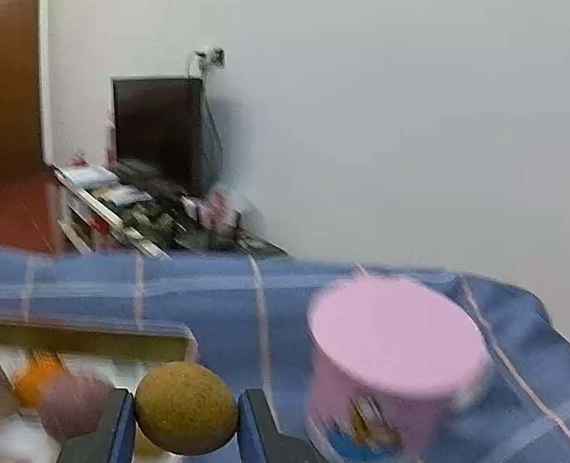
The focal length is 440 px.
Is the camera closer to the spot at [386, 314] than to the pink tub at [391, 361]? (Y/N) N
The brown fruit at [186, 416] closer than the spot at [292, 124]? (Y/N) Y
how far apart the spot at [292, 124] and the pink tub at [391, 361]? Around 47.2 inches
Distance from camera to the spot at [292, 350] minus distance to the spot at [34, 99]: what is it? Around -132.6 inches
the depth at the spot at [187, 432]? Around 4.0 inches
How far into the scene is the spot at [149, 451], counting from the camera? Around 8.3 inches
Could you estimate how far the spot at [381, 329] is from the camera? Around 9.0 inches
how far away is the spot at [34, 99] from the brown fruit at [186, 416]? Around 177.6 inches
